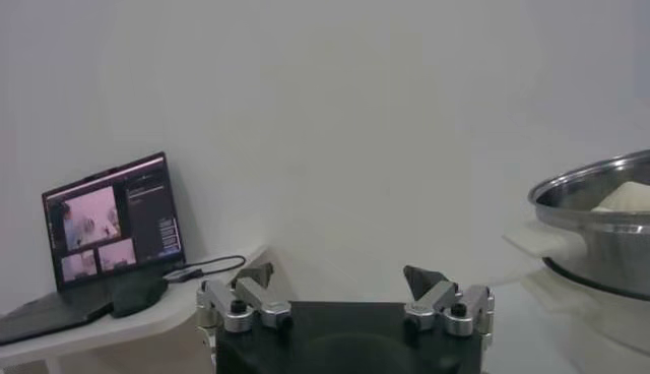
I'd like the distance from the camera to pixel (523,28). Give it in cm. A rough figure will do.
About 61 centimeters from the camera.
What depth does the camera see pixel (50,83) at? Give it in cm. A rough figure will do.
It's about 83 centimeters away.
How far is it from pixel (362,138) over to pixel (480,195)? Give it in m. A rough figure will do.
Approximately 0.26 meters.
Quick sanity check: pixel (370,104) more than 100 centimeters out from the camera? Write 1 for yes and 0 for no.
0
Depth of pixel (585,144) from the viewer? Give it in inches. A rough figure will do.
24 inches.
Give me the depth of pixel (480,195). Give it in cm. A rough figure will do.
66 centimeters.
